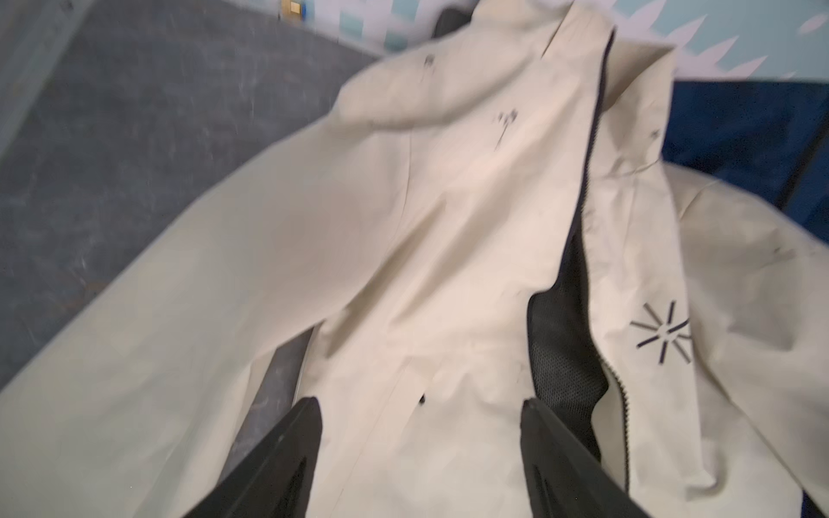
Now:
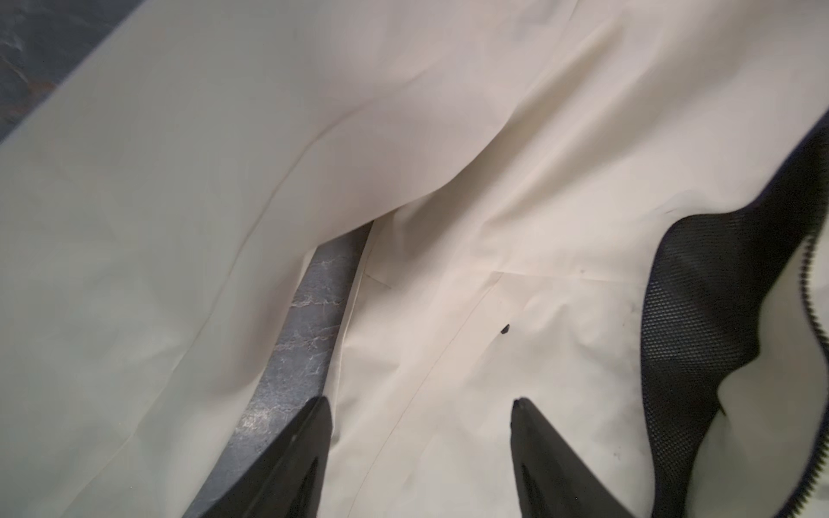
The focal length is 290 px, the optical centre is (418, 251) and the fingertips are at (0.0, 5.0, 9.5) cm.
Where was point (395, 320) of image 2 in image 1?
[329, 404]
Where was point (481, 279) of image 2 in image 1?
[396, 363]
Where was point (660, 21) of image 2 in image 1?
[468, 193]
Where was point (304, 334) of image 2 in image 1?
[262, 429]
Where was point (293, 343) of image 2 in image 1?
[254, 438]
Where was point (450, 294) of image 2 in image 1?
[371, 378]
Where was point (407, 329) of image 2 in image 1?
[339, 410]
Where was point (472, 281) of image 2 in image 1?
[389, 366]
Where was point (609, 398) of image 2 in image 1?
[515, 444]
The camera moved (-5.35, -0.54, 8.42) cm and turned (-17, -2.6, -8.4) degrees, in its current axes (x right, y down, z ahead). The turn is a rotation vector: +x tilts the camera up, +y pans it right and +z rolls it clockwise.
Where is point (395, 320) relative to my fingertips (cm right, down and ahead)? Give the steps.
Same point in image 1: (329, 404)
Lens distortion: small
Corrected for the turn = (329, 404) rotated by (17, 2.6, 8.4) degrees = (338, 294)
Disparity in x = 338 − 395 = -57 px
Pixels from centre = 338 − 418 = -80 px
Depth = (focal length × move right − pixels from centre × move ahead) ÷ disparity = (290 × (-5.35) − (-80) × 8.42) ÷ (-57) = (-1551.5 − (-673.6)) ÷ (-57) = -877.9 ÷ (-57) = 15.4 cm
Right of the camera ≈ -1.2 cm
Down from the camera ≈ 3.4 cm
From the fingertips = (right, down, depth) − fingertips = (-1.2, 3.4, 15.4) − (0.0, 5.0, 9.5) = (-1.2, -1.6, 5.9) cm
Between the fingers? no
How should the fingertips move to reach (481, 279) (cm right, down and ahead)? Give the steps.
Same point in image 1: (396, 363)
Lens distortion: small
Corrected for the turn = (396, 363) rotated by (17, 2.6, 8.4) degrees = (401, 269)
Disparity in x = 401 − 481 = -80 px
Pixels from centre = 401 − 418 = -17 px
Depth = (focal length × move right − pixels from centre × move ahead) ÷ disparity = (290 × (-5.35) − (-17) × 8.42) ÷ (-80) = (-1551.5 − (-143.14)) ÷ (-80) = -1408.36 ÷ (-80) = 17.6 cm
Right of the camera = (x − centre x) × depth ÷ focal length = (481 − 418) × 17.6 ÷ 290 = 3.8 cm
Down from the camera = (y − centre y) × depth ÷ focal length = (279 − 251) × 17.6 ÷ 290 = 1.7 cm
From the fingertips = (right, down, depth) − fingertips = (3.8, 1.7, 17.6) − (0.0, 5.0, 9.5) = (3.8, -3.3, 8.1) cm
Between the fingers? no
